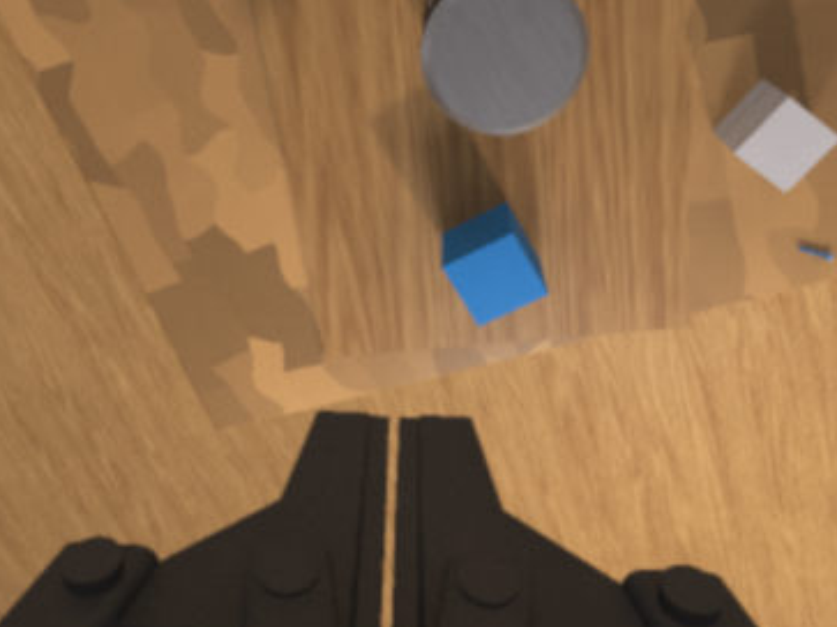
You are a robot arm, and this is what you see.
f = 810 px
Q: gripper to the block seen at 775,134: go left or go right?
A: Right.
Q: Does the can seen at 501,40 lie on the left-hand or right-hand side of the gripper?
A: Right.
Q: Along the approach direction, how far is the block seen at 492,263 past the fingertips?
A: 0.352 m.
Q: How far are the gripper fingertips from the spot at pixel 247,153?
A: 0.431 m.
